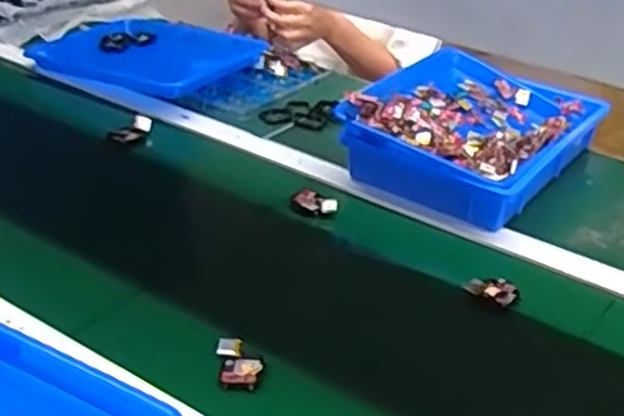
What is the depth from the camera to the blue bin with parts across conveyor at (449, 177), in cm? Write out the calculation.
Opposite edges: (344, 101), (556, 178)
Real span parallel to the image plane: about 30.9 cm
Span in the image = sqrt((556 - 344)^2 + (178 - 101)^2) = 226 px
Focal length: about 730 px
Depth = focal length * real span / span in the image = 730 * 30.9 / 226 = 99.8 cm
